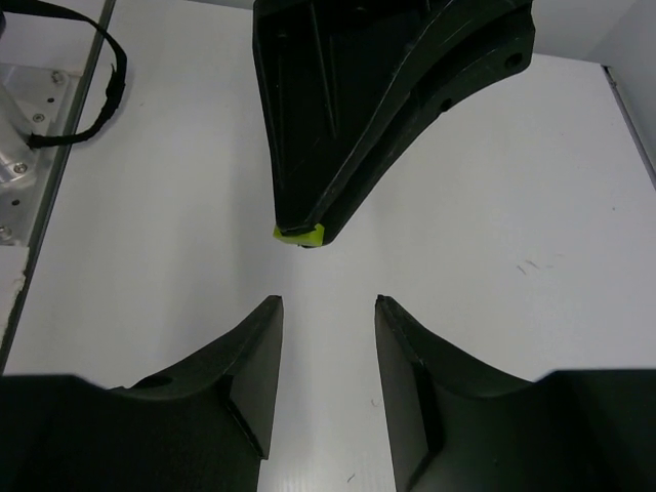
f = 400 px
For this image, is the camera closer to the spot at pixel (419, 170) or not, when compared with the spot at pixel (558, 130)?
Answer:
Yes
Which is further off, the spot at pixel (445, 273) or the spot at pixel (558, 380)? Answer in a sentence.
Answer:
Of the spot at pixel (445, 273) and the spot at pixel (558, 380), the one farther from the camera is the spot at pixel (445, 273).
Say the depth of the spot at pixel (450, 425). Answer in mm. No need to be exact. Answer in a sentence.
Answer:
The z-distance from the camera to the spot at pixel (450, 425) is 60 mm.
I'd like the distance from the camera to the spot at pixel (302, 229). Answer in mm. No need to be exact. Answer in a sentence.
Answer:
Looking through the camera, the spot at pixel (302, 229) is about 140 mm away.
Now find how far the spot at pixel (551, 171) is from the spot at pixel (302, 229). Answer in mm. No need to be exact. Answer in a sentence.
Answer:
The estimated distance from the spot at pixel (551, 171) to the spot at pixel (302, 229) is 471 mm.
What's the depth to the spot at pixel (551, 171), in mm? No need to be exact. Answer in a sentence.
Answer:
Looking through the camera, the spot at pixel (551, 171) is about 505 mm away.
